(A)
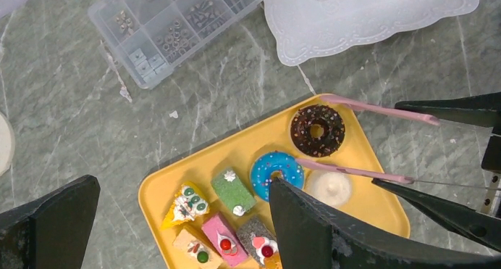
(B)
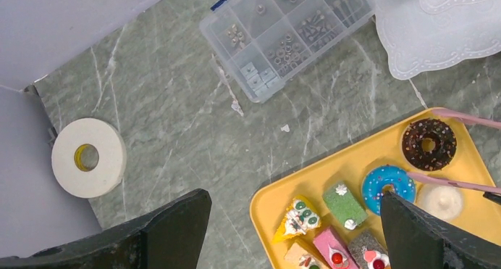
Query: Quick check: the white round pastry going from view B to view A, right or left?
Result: left
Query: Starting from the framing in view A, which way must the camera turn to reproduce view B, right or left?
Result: left
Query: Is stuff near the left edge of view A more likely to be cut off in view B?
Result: no
